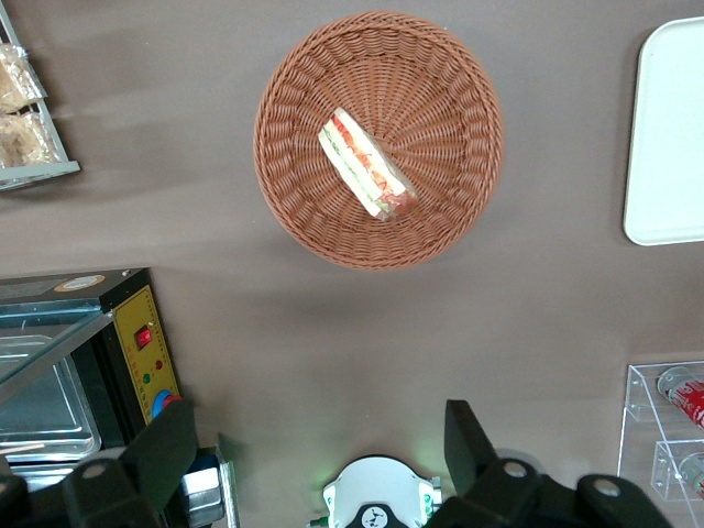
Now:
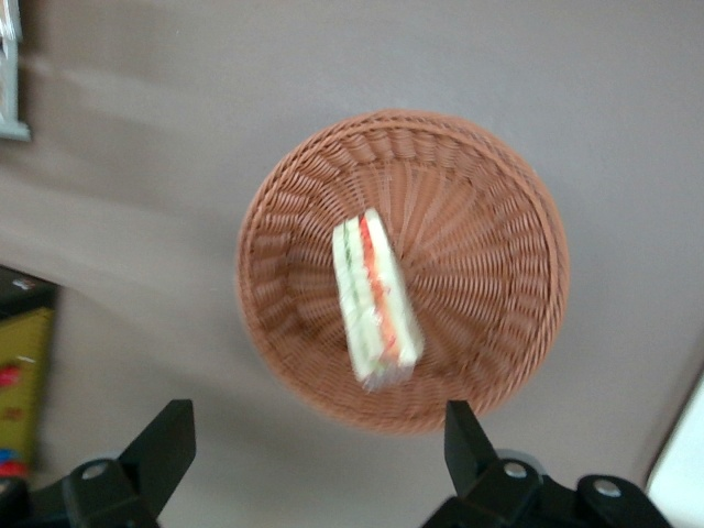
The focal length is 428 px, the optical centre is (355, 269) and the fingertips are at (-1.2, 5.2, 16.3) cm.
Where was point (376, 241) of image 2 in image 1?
[349, 126]
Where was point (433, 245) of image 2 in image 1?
[393, 116]
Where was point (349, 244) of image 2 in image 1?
[332, 139]
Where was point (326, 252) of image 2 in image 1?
[320, 156]
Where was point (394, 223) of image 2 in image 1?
[358, 113]
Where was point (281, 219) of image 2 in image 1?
[278, 145]
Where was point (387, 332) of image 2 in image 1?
[379, 180]
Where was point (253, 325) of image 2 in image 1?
[291, 228]
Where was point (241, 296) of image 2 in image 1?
[275, 211]
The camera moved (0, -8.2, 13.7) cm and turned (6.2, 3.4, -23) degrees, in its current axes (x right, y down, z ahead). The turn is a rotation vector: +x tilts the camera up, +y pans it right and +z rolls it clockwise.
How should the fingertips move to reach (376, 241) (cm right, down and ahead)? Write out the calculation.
Match in image 1: (349, 126)
Lens distortion: small
Without the rotation = (349, 126) rotated by (-6.2, -3.4, 23) degrees = (370, 179)
Parallax in y = 179 - 241 = -62 px
Pixels from centre = 179 - 269 = -90 px
Depth = (focal length * move down - pixels from centre * move ahead) / parallax = (428 * (-8.2) - (-90) * 13.7) / (-62) = (-3509.6 - (-1233)) / (-62) = -2276.6 / (-62) = 36.7 cm
Right of the camera = (x - centre x) * depth / focal length = (376 - 355) * 36.7 / 428 = 1.8 cm
Down from the camera = (y - centre y) * depth / focal length = (241 - 269) * 36.7 / 428 = -2.4 cm
Offset = (right, down, depth) - fingertips = (1.8, -2.4, 36.7) - (-1.2, 5.2, 16.3) = (3.0, -7.6, 20.4) cm
Between the fingers? no
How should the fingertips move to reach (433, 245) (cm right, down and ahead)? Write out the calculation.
Match in image 1: (393, 116)
Lens distortion: small
Without the rotation = (393, 116) rotated by (-6.2, -3.4, 23) degrees = (413, 187)
Parallax in y = 187 - 245 = -58 px
Pixels from centre = 187 - 269 = -82 px
Depth = (focal length * move down - pixels from centre * move ahead) / parallax = (428 * (-8.2) - (-82) * 13.7) / (-58) = (-3509.6 - (-1123.4)) / (-58) = -2386.2 / (-58) = 41.1 cm
Right of the camera = (x - centre x) * depth / focal length = (433 - 355) * 41.1 / 428 = 7.5 cm
Down from the camera = (y - centre y) * depth / focal length = (245 - 269) * 41.1 / 428 = -2.3 cm
Offset = (right, down, depth) - fingertips = (7.5, -2.3, 41.1) - (-1.2, 5.2, 16.3) = (8.7, -7.5, 24.8) cm
Between the fingers? no
